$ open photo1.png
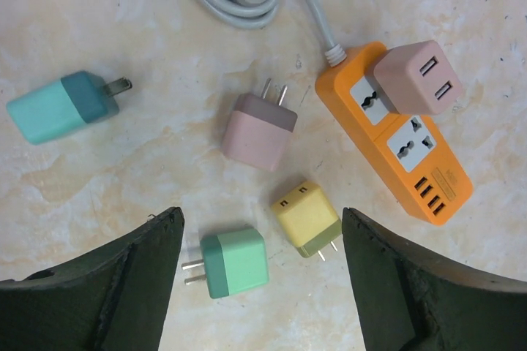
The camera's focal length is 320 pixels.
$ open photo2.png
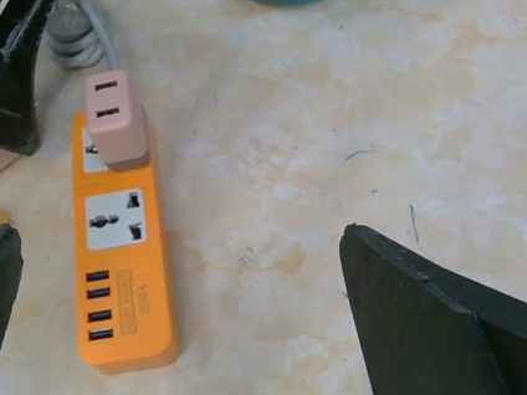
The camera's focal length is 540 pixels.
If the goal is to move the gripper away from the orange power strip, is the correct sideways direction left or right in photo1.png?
left
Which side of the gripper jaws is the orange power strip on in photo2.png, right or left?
left
